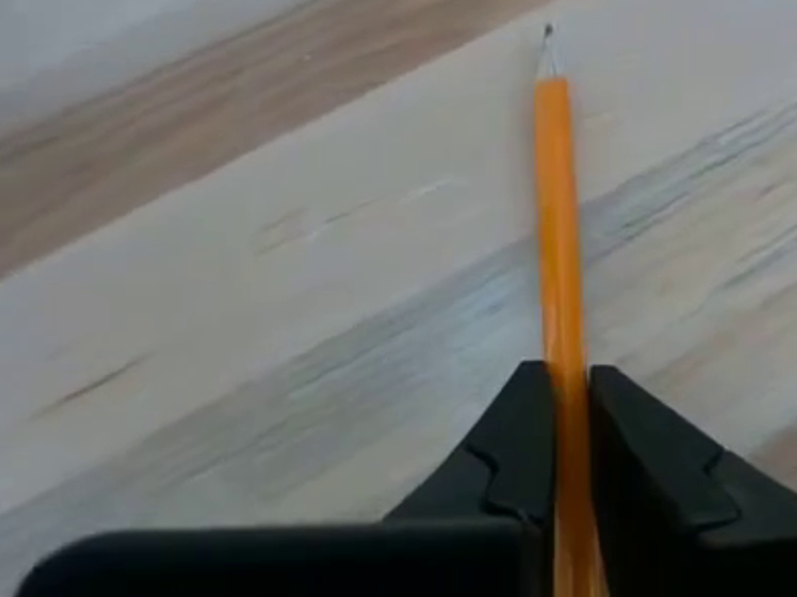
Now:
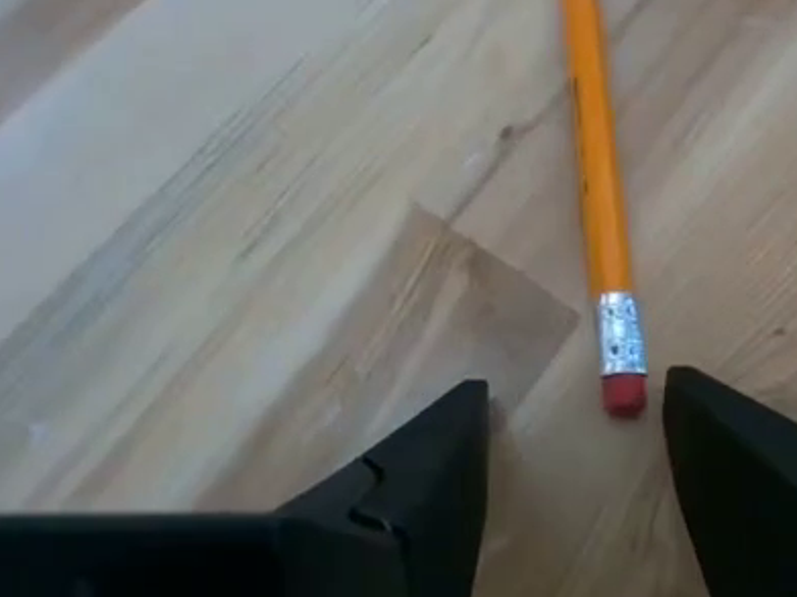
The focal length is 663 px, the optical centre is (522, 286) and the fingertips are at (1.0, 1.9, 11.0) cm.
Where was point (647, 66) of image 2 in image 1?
out of view
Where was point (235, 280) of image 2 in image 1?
[718, 300]
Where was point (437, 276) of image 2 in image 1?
out of view
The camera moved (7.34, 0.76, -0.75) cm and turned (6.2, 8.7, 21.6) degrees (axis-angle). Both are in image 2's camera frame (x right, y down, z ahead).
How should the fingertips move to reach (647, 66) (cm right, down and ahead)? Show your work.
Match in image 1: out of view, so can't triangulate
Estimated depth ≈ 13.7 cm
Right of the camera = (x - centre x) × depth / focal length = (647 - 522) × 13.7 / 663 = 2.6 cm
Down from the camera = (y - centre y) × depth / focal length = (66 - 286) × 13.7 / 663 = -4.5 cm
From the fingertips = (right, down, depth) - fingertips = (2.6, -4.5, 13.7) - (1.0, 1.9, 11.0) = (1.6, -6.4, 2.7) cm
Would the fingertips close on that exact spot? no
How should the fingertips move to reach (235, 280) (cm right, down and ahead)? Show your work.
Match in image 1: (718, 300)
Lens distortion: small
Without the rotation = (718, 300) rotated by (-6.2, -8.7, -21.6) degrees = (620, 316)
Disparity in x = 620 - 235 = 385 px
Pixels from centre = 620 - 522 = 98 px
Depth = (focal length × move right - pixels from centre × move ahead) / disparity = (663 × 7.34 - 98 × (-0.75)) / 385 = (4866.42 - (-73.5)) / 385 = 4939.92 / 385 = 12.8 cm
Right of the camera = (x - centre x) × depth / focal length = (235 - 522) × 12.8 / 663 = -5.5 cm
Down from the camera = (y - centre y) × depth / focal length = (280 - 286) × 12.8 / 663 = -0.1 cm
From the fingertips = (right, down, depth) - fingertips = (-5.5, -0.1, 12.8) - (1.0, 1.9, 11.0) = (-6.5, -2.0, 1.8) cm
Would the fingertips close on that exact spot? no
